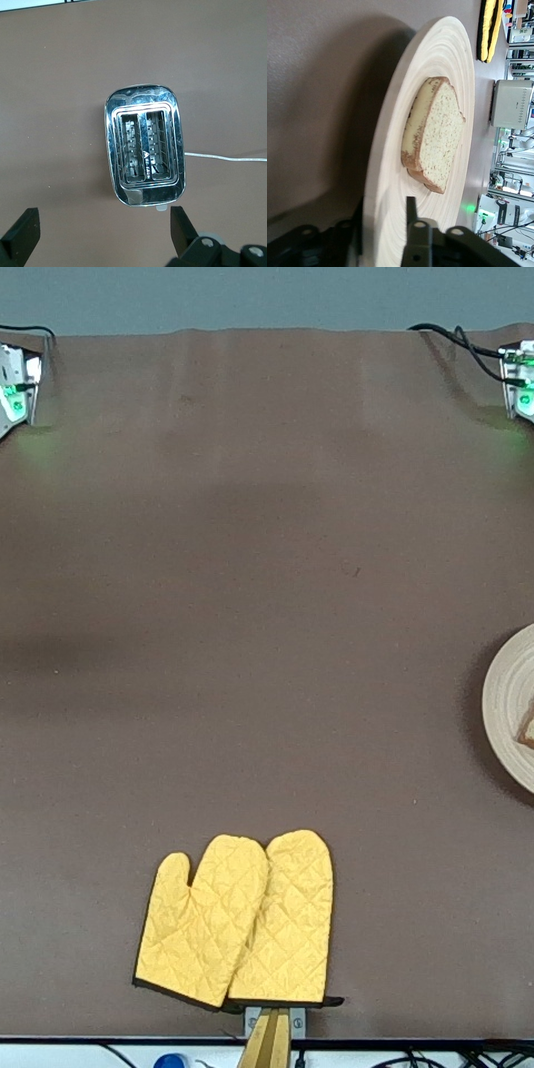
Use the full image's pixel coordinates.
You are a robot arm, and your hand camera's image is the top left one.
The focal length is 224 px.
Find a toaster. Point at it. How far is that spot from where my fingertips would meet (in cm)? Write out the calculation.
Where the fingertips would meet: at (105, 211), depth ≈ 16.4 cm
Toaster: at (146, 142), depth ≈ 45.2 cm
Forward = object depth - fingertip depth = 45.2 - 16.4 = 28.8 cm
Right of the fingertips ≈ 6.3 cm
Down from the fingertips ≈ -3.3 cm
Distance = sqrt(forward^2 + right^2 + down^2) = sqrt(28.8^2 + 6.3^2 + (-3.3)^2) = 29.7 cm
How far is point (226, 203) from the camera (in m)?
0.63
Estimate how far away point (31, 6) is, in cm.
63.4
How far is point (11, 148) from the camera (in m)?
0.64
